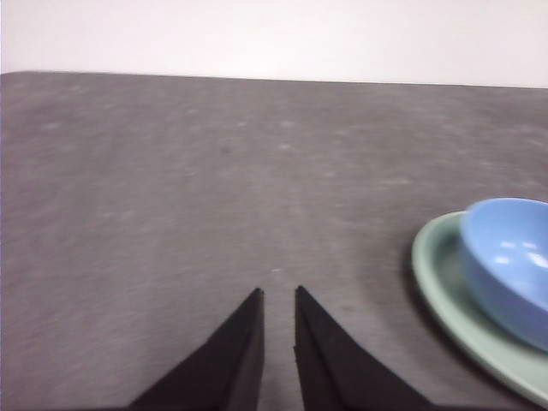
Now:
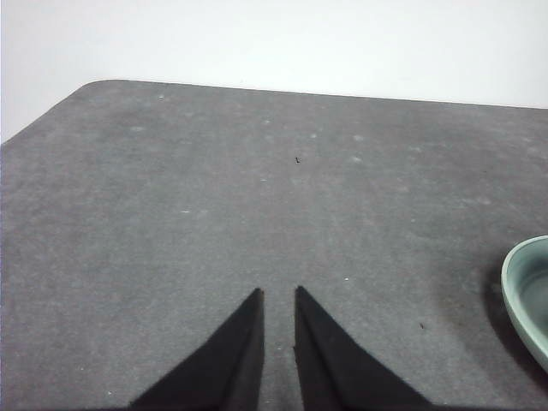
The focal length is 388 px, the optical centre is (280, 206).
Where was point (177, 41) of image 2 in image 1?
[89, 26]
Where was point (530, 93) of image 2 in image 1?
[445, 71]
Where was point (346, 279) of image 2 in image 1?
[276, 270]
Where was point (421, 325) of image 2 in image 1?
[346, 308]
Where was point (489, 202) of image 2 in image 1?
[407, 182]
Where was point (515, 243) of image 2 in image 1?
[429, 220]
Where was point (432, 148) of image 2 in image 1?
[356, 131]
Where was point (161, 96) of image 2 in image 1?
[75, 88]
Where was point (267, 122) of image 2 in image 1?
[193, 111]
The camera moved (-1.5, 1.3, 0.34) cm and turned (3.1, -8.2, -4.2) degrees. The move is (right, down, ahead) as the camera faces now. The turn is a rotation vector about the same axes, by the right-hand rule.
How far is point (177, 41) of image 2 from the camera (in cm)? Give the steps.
Same point in image 1: (89, 26)
Lens distortion: small
Corrected for the turn = (89, 26) rotated by (-3.1, 8.2, 4.2) degrees = (169, 49)
Shift in x = 169 - 177 = -8 px, too small to triangulate
Estimated depth ≈ 65.2 cm
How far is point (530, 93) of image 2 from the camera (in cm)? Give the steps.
Same point in image 1: (445, 71)
Lens distortion: small
Corrected for the turn = (445, 71) rotated by (-3.1, 8.2, 4.2) degrees = (521, 100)
Shift in x = 521 - 530 = -9 px, too small to triangulate
Estimated depth ≈ 72.8 cm
